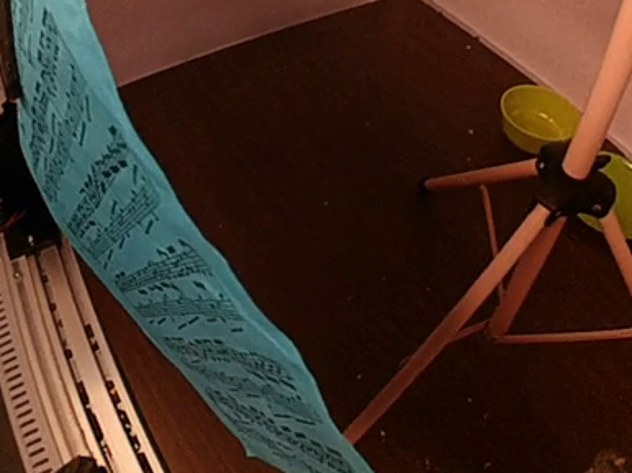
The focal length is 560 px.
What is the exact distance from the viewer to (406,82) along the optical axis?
0.798 m

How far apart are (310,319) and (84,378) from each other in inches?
9.41

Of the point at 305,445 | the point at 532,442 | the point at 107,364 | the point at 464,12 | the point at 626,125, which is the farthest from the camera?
the point at 464,12

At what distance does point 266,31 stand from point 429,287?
1.951 feet

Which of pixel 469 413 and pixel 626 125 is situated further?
pixel 626 125

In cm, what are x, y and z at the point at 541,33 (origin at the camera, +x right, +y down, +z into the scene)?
(35.4, -31.6, 78.3)

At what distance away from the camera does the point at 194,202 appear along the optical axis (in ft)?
2.161

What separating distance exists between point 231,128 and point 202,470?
0.447 m

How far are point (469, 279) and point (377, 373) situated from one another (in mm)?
152

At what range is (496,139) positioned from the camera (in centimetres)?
72.4

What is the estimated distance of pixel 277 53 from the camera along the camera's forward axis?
0.845 meters

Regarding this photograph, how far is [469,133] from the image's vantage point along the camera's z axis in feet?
2.394

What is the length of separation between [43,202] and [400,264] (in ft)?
1.456

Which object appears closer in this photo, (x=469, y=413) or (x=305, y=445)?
(x=305, y=445)

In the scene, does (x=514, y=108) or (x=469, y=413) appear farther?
(x=514, y=108)

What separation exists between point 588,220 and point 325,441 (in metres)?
0.565

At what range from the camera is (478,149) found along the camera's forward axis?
0.710m

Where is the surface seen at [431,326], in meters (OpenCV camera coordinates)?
(0.117, 0.093, 0.556)

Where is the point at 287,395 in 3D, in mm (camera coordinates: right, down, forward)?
(-8, 44, 151)

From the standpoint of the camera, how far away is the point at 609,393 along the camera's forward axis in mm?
499

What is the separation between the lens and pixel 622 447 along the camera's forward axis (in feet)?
1.520

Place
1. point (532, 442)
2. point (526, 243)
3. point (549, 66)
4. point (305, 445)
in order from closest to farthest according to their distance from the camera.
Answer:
point (305, 445), point (526, 243), point (532, 442), point (549, 66)

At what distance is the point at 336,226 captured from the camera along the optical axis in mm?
634
